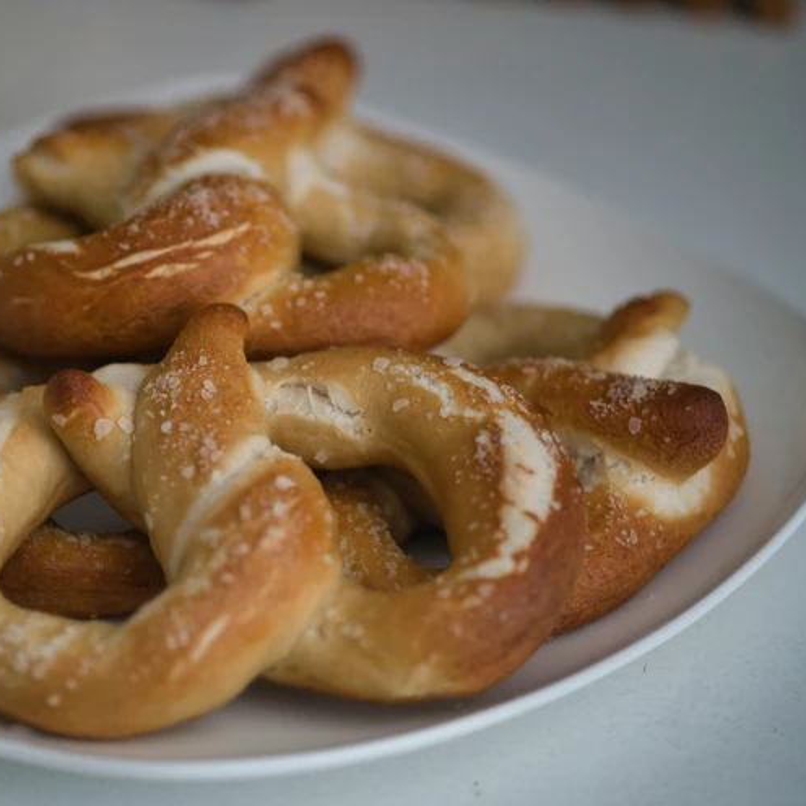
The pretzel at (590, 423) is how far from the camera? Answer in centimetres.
approximately 36.5 centimetres
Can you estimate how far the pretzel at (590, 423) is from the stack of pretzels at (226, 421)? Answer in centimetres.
approximately 6.8 centimetres
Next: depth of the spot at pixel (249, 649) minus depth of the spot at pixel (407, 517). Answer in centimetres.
approximately -5.4 centimetres
